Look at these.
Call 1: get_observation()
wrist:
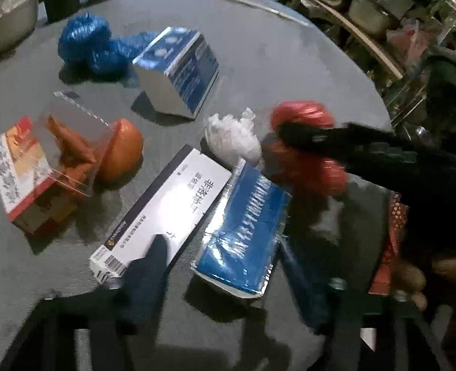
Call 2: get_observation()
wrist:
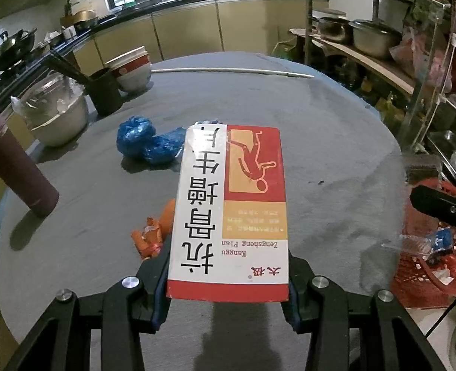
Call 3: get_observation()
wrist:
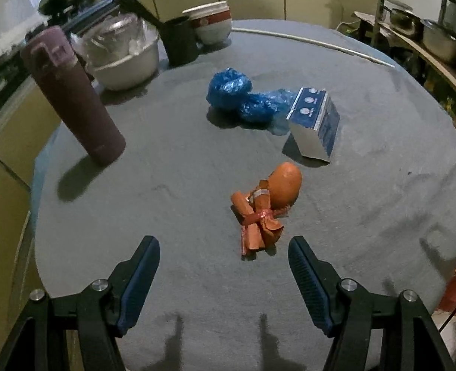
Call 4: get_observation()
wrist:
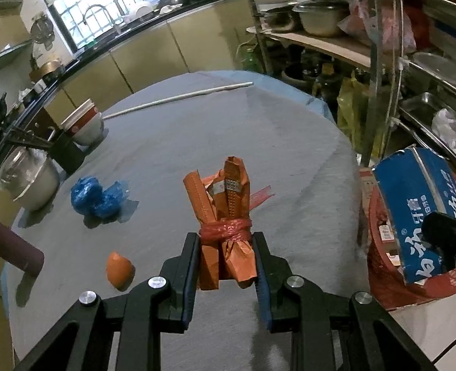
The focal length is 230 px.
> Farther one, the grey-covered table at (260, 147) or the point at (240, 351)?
The grey-covered table at (260, 147) is the more distant one.
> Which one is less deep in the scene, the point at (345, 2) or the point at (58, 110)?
The point at (345, 2), it seems.
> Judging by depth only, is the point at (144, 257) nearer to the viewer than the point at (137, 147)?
Yes
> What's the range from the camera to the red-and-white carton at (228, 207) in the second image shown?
92 mm, roughly.
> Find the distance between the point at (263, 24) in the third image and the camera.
Depth: 566 mm.
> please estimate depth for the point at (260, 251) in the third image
230 mm, roughly.
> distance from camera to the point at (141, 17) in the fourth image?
Estimated at 1195 mm.
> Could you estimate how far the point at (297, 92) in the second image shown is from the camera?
Close to 452 mm.
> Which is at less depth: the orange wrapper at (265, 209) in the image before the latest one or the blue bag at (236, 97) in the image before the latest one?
It's the orange wrapper.
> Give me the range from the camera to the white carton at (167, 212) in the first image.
Roughly 153 mm.
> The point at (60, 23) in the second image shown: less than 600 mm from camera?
No
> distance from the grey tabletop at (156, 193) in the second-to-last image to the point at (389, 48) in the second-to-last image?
Straight line: 1363 mm.
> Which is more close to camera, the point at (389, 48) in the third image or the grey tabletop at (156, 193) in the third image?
The grey tabletop at (156, 193) in the third image is closer.
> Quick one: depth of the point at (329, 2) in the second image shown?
The camera is 1166 mm from the point at (329, 2) in the second image shown.
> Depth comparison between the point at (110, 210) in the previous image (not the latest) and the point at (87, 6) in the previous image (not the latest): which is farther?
The point at (87, 6) in the previous image (not the latest) is further away.
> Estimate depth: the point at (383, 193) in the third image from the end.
267 mm from the camera.
